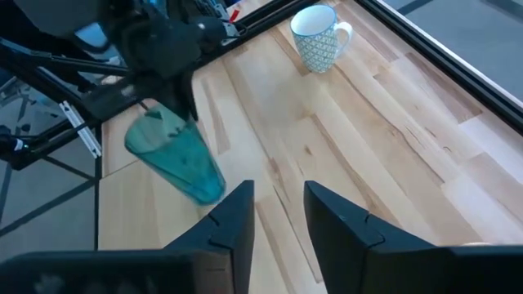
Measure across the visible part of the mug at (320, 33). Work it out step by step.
Real span: about 9.1 cm
Edge pixels: (300, 54), (336, 17)
Span in pixels = sqrt((336 - 300)^2 + (54 - 17)^2) = 52 px
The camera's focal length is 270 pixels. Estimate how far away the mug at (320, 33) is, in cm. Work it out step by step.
Depth = focal length * real span / span in pixels = 270 * 9.1 / 52 = 47.2 cm
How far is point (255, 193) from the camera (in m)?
0.475
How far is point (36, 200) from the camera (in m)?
1.944
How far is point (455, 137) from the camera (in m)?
0.412
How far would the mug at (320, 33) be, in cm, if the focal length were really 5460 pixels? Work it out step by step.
Depth = focal length * real span / span in pixels = 5460 * 9.1 / 52 = 955.5 cm
